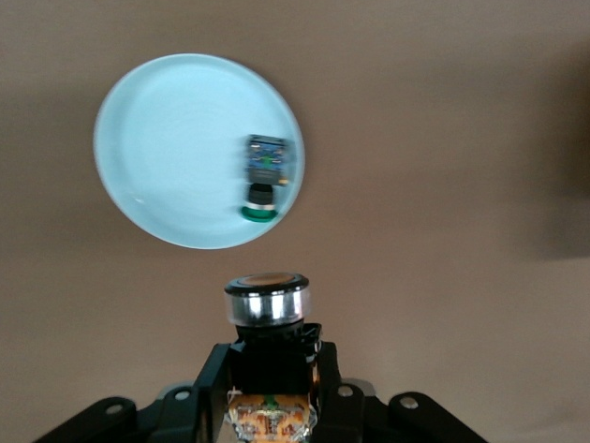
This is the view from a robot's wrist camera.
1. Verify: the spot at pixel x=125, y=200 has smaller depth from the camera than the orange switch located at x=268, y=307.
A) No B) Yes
A) No
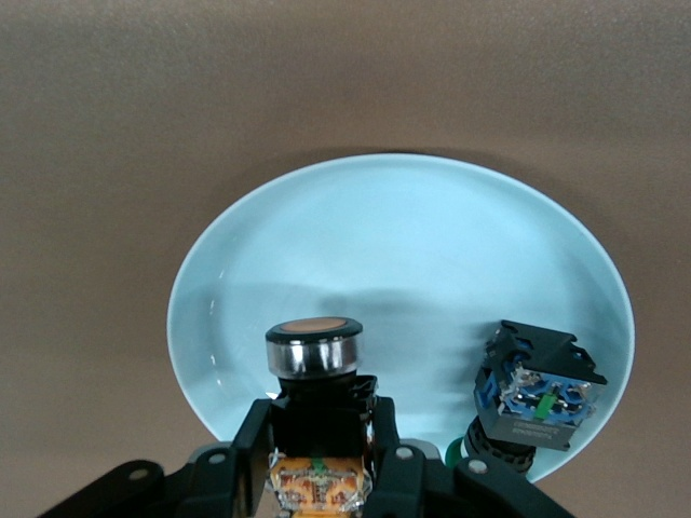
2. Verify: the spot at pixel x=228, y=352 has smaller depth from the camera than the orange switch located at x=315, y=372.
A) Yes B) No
B) No
